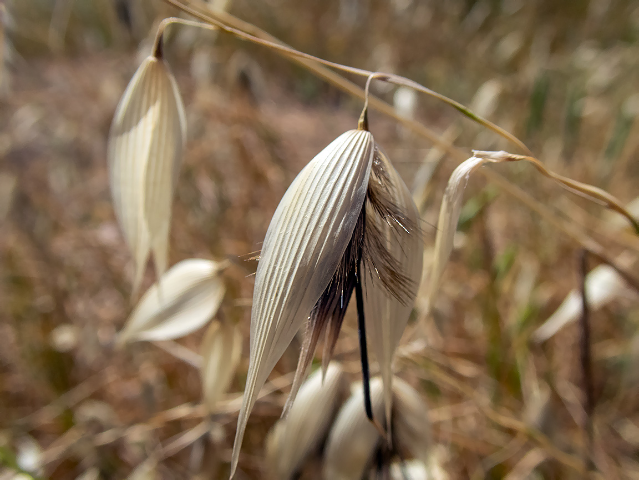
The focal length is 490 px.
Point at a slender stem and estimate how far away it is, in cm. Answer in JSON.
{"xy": [587, 361], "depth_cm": 5.4}
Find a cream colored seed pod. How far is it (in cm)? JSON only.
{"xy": [381, 298], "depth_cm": 3.5}
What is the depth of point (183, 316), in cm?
5.4
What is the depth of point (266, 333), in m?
0.029
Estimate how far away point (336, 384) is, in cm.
5.8
